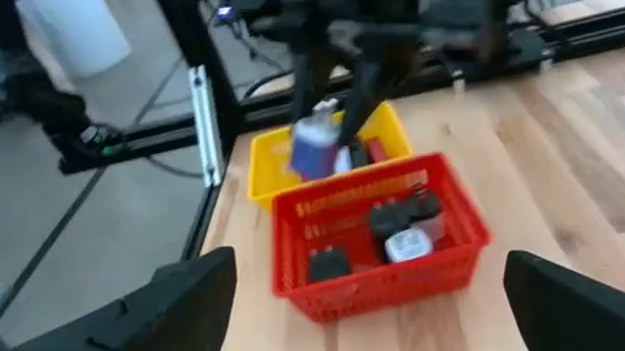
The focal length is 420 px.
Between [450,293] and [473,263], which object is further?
[450,293]

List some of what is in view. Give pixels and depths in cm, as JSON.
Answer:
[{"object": "red basket", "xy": [308, 289], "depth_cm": 28.5}]

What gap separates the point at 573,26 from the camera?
0.553 meters

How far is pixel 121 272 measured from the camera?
1804mm

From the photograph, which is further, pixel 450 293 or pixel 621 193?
pixel 621 193

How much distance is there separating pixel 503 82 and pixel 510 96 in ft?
0.127

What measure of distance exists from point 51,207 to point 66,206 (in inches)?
4.58

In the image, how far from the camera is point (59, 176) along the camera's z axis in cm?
273.6

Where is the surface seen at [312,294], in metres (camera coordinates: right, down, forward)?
(0.000, 0.082, 0.289)

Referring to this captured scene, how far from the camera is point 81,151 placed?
0.630m

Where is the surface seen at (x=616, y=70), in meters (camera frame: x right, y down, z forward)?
(0.356, -0.122, 0.478)

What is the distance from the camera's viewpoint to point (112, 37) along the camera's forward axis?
12.867ft

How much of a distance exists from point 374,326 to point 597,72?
41.6 centimetres

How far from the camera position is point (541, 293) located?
88mm

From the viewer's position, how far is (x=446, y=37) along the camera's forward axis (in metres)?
0.255

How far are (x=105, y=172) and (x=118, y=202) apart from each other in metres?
0.424

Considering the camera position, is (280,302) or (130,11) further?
(130,11)

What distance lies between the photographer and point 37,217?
238.7 centimetres
